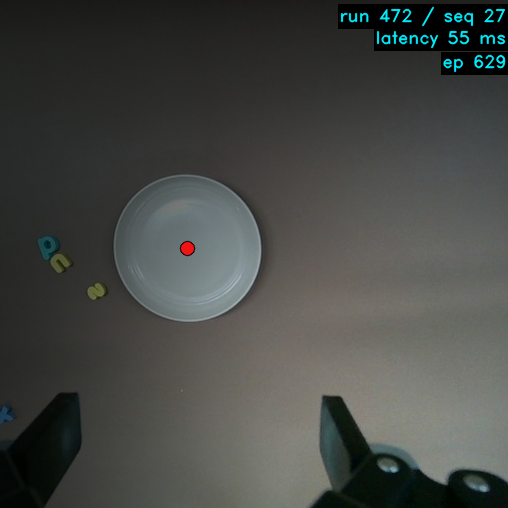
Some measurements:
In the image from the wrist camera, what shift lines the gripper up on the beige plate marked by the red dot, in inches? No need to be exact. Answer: 2 to the left, 1 up
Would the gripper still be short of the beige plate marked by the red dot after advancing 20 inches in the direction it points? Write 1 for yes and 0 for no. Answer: 0
